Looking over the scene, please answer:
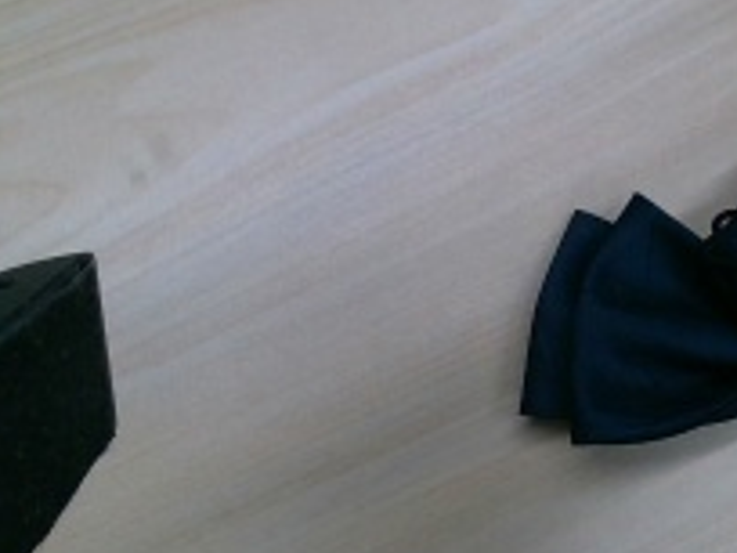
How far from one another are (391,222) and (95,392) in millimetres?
100

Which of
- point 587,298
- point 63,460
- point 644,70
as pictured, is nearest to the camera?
point 63,460

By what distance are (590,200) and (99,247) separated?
0.115 meters

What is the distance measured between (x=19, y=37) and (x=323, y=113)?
79 millimetres

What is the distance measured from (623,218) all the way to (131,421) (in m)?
0.117

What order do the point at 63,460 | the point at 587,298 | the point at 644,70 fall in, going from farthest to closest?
the point at 644,70
the point at 587,298
the point at 63,460

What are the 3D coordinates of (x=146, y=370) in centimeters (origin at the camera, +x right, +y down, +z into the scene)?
(-4.9, 2.1, 18.0)

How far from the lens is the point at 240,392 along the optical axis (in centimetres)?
17.7

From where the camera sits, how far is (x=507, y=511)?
0.542 ft

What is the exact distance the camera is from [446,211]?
0.183 m

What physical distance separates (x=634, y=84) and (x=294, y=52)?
0.274ft

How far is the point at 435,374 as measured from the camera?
174 millimetres

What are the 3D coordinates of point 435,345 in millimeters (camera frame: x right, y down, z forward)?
(15, 15, 175)

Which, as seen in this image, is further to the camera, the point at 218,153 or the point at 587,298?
the point at 218,153

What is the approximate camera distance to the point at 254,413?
0.175 metres

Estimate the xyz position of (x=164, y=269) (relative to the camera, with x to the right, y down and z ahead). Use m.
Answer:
(-0.046, -0.002, 0.185)

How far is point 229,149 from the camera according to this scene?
0.627 feet

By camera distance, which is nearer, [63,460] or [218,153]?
[63,460]

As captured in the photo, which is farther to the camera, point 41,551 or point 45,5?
point 45,5

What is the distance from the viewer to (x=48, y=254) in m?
0.189

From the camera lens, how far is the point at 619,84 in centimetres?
18.6

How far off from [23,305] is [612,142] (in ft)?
0.464

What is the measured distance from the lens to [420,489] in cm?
16.8
